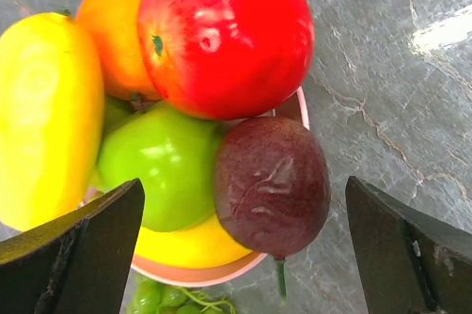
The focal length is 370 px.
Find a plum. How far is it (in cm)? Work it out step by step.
Position in the image: (272, 175)
Opposite edges: (227, 133), (315, 236)
Apparent size = √((315 − 227)² + (236 − 133)²) = 135 px
True size ≈ 6.1 cm
Distance = focal length × true size ÷ apparent size = 370 × 6.1 ÷ 135 = 16.7 cm
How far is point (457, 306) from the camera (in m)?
0.07
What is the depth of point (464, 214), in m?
0.19
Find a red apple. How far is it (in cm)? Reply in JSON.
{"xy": [226, 29], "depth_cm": 14.3}
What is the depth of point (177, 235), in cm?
22.7
